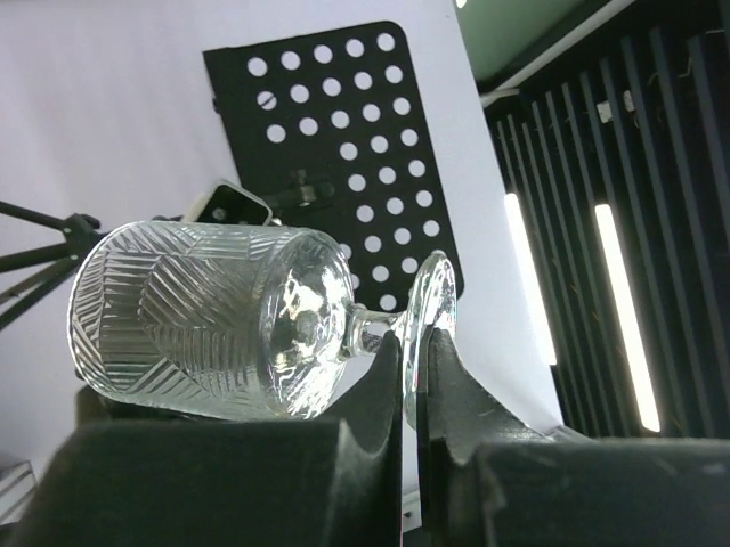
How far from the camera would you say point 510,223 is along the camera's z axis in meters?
0.969

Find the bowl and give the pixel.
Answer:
(208, 320)

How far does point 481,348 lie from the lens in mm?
954

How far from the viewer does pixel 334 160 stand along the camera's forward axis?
2.182ft

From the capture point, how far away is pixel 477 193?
951 millimetres

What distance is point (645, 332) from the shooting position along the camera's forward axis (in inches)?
91.11

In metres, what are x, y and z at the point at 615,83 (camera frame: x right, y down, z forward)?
(1.121, -0.852, 2.084)

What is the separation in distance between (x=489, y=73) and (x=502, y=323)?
2.209m

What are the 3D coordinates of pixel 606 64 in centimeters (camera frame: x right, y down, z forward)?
(108.8, -94.6, 210.3)

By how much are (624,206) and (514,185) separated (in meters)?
0.992

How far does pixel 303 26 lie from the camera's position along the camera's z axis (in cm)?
91.3

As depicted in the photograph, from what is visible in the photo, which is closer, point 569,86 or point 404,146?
point 404,146

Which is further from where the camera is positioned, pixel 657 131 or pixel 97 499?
pixel 657 131

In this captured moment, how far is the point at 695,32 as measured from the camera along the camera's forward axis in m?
1.637

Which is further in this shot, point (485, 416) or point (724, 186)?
point (724, 186)

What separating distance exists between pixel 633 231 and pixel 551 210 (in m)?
0.637

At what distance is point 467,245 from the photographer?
0.947m

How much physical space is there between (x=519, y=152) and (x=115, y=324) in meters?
3.126
